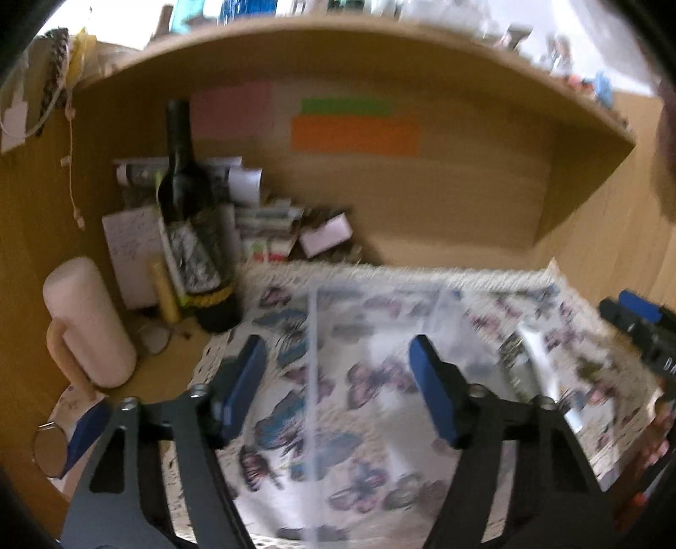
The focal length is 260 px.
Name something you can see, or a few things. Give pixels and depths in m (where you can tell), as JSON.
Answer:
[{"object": "wooden counter", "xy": [168, 362], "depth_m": 0.265}, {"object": "clear plastic bin", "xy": [372, 380]}, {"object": "pale pink cylinder", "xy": [86, 321]}, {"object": "dark wine bottle", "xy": [190, 228], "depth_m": 0.240}]

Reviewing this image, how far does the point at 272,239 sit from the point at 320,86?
0.252 meters

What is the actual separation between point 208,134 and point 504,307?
1.907 feet

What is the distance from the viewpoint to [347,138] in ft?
1.232

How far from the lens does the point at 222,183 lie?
28.4 cm

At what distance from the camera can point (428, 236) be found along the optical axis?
466 millimetres

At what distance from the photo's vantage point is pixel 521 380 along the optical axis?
0.244m

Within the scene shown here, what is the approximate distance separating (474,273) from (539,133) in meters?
0.332

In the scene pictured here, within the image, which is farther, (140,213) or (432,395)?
(140,213)

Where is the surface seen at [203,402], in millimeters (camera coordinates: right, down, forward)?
(-42, 41, 66)

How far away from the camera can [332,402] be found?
9.23 inches

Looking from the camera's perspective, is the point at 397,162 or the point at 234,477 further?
the point at 397,162

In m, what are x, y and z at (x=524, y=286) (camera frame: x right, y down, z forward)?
(0.361, 0.027, 0.410)

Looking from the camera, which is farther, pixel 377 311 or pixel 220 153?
pixel 220 153

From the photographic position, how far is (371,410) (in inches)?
8.92

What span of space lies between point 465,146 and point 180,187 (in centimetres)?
43.9

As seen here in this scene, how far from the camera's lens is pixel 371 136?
374mm

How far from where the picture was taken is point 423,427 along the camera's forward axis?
0.682 ft
